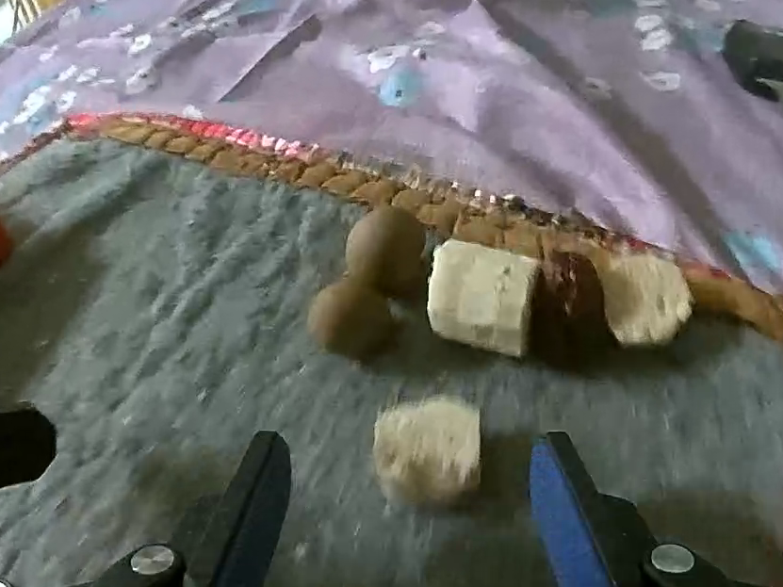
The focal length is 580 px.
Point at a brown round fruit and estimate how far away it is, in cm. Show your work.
Pixel: (383, 253)
Endpoints: (386, 205), (386, 294)
Apparent span = 294 - 205 = 89 px
True span ≈ 2.6 cm
Depth = focal length × true span / apparent span = 580 × 2.6 / 89 = 16.9 cm
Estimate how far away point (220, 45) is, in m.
0.330
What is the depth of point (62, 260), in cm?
20.9
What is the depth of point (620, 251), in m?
0.169
